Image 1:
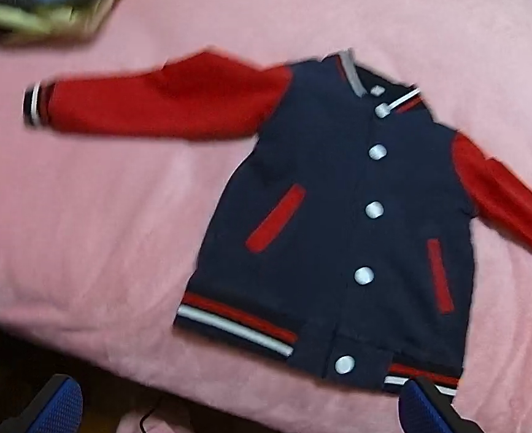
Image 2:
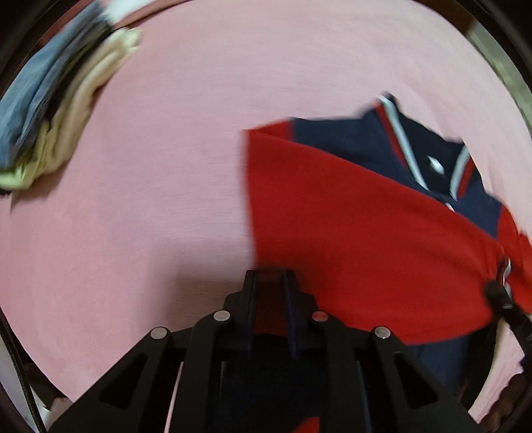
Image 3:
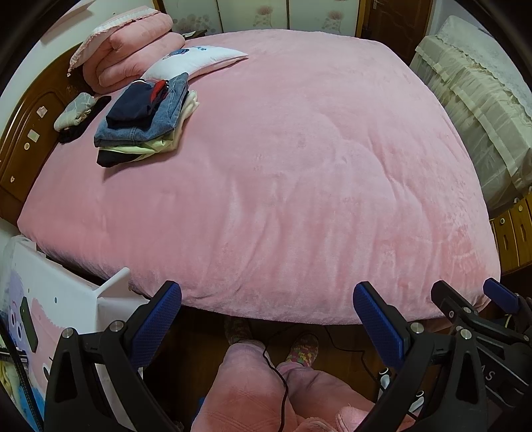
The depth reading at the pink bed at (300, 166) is 17.4 in.
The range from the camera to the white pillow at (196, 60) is 24.2 in.
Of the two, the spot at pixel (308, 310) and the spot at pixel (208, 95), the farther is the spot at pixel (208, 95).
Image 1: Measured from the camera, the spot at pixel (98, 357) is 13.0 in away.
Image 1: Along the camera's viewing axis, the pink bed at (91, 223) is 13.7 in out.
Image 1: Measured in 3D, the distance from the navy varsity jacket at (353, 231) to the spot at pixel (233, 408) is 8.6 in.
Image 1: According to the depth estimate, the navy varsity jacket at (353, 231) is 15.1 in from the camera.
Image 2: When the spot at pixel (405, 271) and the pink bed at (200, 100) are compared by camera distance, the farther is the pink bed at (200, 100).
